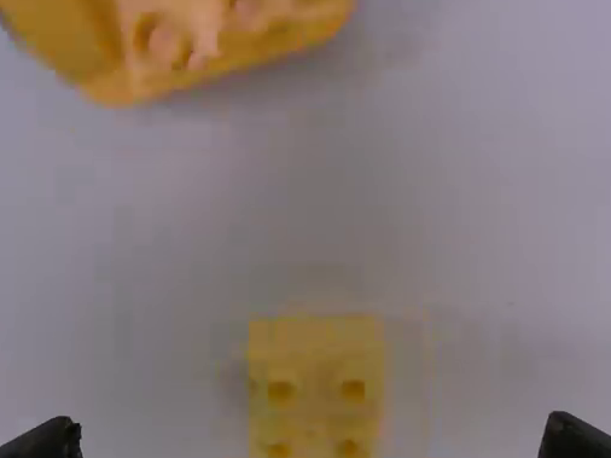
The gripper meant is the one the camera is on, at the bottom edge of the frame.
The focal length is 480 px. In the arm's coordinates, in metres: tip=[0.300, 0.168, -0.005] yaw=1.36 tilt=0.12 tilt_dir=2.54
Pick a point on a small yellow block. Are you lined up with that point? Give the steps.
Small yellow block: pixel (315, 396)
Going straight down, the gripper lands at: (309, 411)
Gap right in the picture ≈ 0.001 m
Gap up in the picture ≈ 0.003 m
Picture right, in the arm's axes = (cos(yaw), sin(yaw)) = (cos(1.36), sin(1.36)) = (0.209, 0.978)
Picture up, in the arm's axes = (-sin(yaw), cos(yaw)) = (-0.978, 0.209)
Move = gap right × picture right + gap up × picture up = 0.001 × (0.209, 0.978) + 0.003 × (-0.978, 0.209) = (-0.003, 0.002) m
Goal = tip + move = (0.300, 0.168) + (-0.003, 0.002) = (0.297, 0.170) m
Length of the move = √((-0.003)² + 0.002²) = 0.004 m
Lined up (within 0.02 m)? 0.004 < 0.02, so yes
